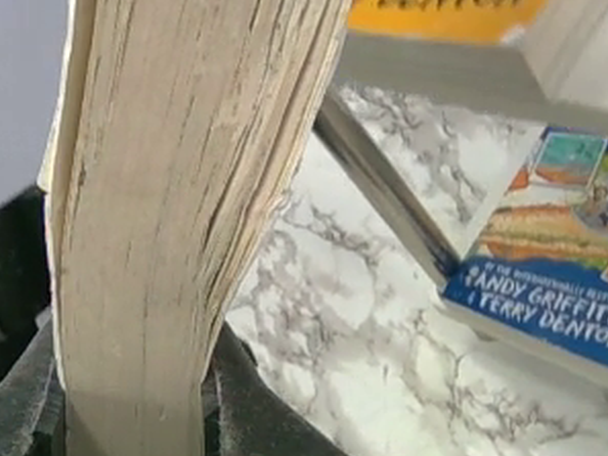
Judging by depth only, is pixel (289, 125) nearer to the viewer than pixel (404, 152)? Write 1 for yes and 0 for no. 1
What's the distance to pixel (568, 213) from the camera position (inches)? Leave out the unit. 20.4
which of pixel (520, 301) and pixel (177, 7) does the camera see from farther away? pixel (520, 301)
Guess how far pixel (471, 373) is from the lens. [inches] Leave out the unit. 23.8
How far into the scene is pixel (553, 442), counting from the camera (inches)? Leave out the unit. 21.7
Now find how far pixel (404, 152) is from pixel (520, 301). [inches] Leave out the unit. 10.6
